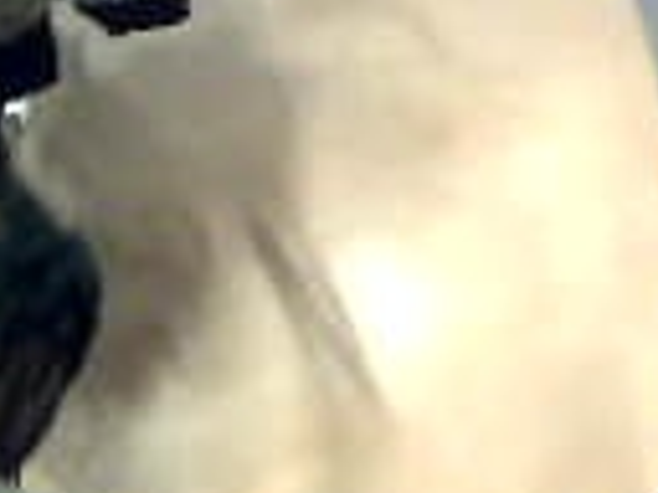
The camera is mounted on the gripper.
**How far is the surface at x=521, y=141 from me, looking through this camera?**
~149 millimeters

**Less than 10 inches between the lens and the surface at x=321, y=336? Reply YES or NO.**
YES

